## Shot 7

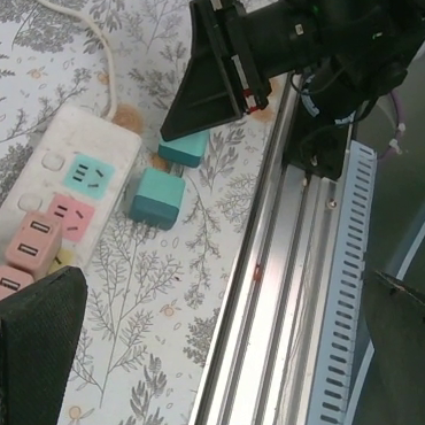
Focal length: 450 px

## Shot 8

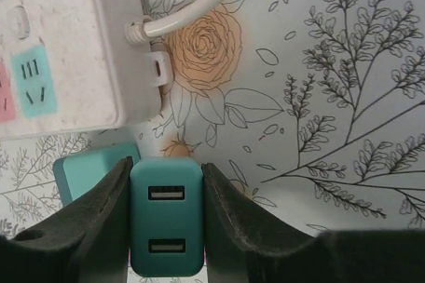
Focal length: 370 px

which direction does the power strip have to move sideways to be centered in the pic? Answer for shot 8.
right

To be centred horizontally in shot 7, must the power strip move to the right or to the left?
right

